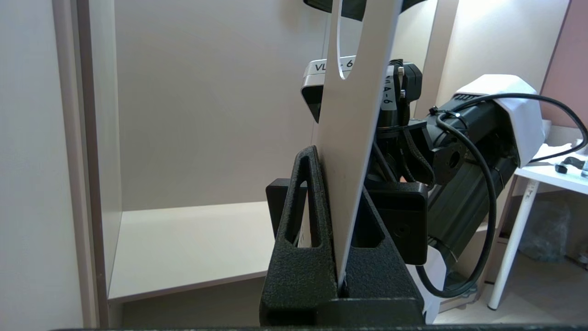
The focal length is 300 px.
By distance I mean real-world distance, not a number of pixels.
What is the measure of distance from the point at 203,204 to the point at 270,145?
1.085 ft

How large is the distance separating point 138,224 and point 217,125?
40.6 centimetres

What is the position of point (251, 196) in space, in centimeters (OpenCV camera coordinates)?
(-16.3, 10.4, 117.6)

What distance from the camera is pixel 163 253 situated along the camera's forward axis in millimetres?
836

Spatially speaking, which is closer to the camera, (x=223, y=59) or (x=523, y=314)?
(x=223, y=59)

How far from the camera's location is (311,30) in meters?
1.060

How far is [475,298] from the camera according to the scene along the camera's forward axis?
128.7cm

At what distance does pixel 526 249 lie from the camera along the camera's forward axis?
166.9 cm

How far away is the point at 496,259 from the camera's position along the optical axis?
49.82 inches

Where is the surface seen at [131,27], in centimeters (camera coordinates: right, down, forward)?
(-45.6, -40.1, 84.6)

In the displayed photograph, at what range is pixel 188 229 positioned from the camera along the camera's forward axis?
96.4cm

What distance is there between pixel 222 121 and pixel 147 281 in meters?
0.545

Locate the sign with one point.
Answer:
[363, 92]

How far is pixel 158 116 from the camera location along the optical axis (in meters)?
0.949

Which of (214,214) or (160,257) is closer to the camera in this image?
(160,257)

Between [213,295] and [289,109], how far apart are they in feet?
2.430

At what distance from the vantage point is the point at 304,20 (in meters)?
1.038
